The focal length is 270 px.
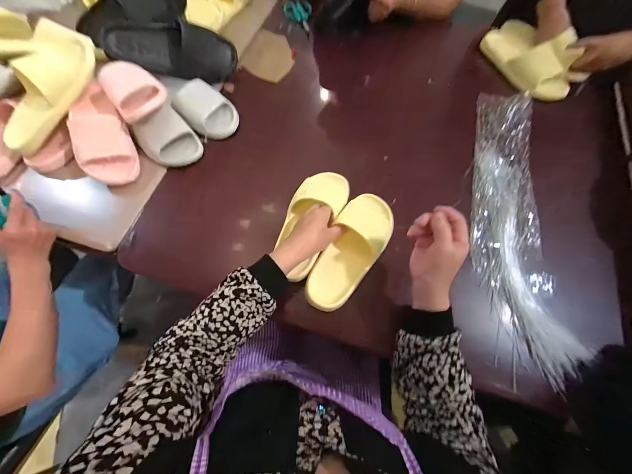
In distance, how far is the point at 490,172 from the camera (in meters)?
0.566

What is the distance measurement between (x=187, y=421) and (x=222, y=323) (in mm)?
128

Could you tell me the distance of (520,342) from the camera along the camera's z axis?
0.462 metres

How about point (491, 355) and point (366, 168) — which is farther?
point (366, 168)

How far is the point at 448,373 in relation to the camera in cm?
38.4

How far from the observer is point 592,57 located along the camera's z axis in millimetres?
685

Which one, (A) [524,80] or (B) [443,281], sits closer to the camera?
(B) [443,281]

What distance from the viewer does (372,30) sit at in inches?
32.91

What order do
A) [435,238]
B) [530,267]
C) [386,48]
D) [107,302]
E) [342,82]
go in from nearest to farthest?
[435,238] → [530,267] → [107,302] → [386,48] → [342,82]

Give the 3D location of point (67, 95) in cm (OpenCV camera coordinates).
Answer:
(-49.5, -28.1, 53.6)

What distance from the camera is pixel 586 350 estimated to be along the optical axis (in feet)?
1.494

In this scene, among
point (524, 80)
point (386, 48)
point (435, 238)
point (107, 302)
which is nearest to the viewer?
point (435, 238)

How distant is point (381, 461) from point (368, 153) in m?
0.941

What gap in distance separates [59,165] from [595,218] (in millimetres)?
1279

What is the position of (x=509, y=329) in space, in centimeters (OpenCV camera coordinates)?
(33.3, 15.9, 46.3)

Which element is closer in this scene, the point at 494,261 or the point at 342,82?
the point at 494,261

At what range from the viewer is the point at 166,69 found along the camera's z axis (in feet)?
2.141

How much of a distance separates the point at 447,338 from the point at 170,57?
0.832m

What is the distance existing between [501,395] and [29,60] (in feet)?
3.528

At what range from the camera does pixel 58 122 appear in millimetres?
558

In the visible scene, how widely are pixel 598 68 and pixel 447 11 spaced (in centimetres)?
44.0

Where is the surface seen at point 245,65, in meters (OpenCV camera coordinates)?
(-0.193, -0.470, 0.739)

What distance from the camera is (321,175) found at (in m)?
0.569
